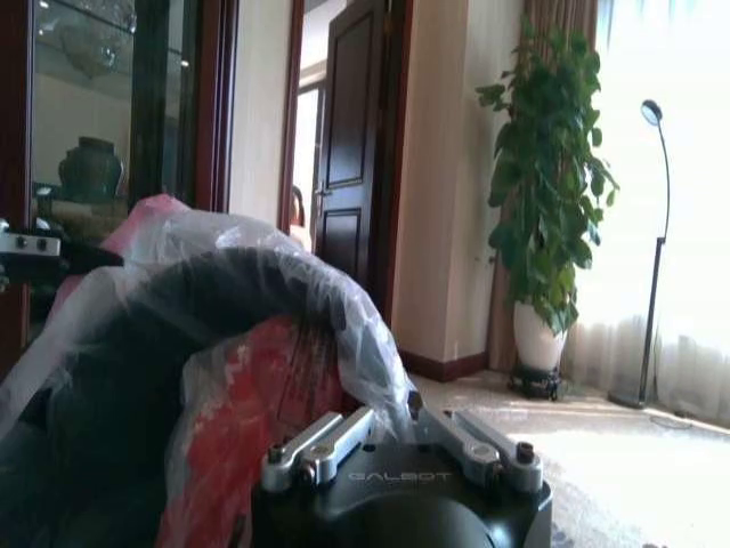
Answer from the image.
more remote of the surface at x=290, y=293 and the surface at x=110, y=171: surface at x=110, y=171
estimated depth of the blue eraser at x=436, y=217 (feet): blue eraser not visible
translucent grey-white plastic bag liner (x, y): x=268, y=257
